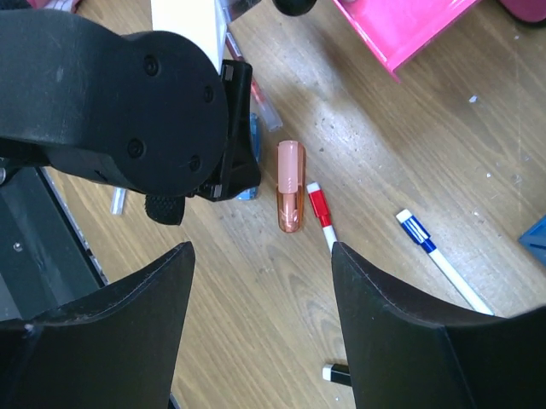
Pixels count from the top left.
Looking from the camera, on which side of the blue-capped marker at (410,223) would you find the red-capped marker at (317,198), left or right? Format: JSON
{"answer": "left"}

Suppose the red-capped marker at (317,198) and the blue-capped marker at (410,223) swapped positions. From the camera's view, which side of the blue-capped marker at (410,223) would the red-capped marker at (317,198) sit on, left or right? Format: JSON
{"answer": "right"}

